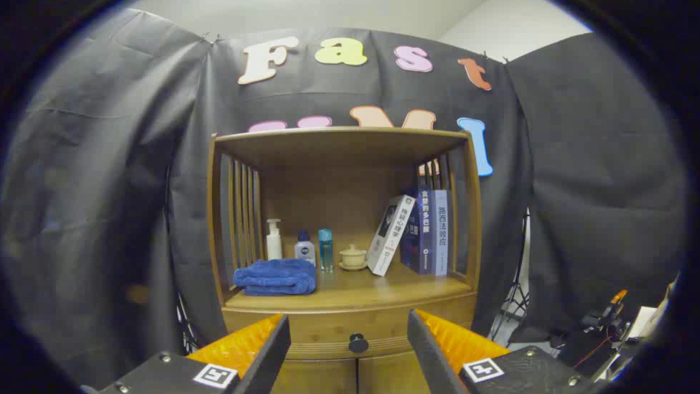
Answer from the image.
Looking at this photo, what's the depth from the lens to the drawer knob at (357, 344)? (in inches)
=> approximately 14.0 in
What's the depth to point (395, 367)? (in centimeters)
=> approximately 36.8 cm
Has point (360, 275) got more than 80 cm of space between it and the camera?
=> no
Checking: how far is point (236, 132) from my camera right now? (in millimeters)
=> approximately 832 mm
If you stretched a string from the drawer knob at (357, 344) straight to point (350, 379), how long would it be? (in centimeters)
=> approximately 13.5 cm
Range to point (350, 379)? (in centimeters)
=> approximately 35.7 cm
